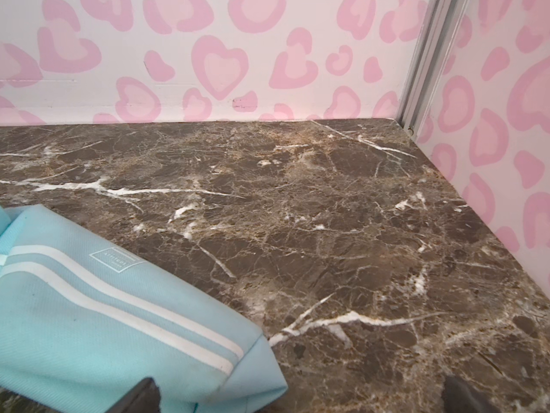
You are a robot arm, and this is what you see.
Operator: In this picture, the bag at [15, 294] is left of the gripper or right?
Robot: That's left.
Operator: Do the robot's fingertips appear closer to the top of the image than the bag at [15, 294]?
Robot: No.
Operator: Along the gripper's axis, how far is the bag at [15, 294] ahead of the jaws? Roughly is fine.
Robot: Around 7 centimeters to go.
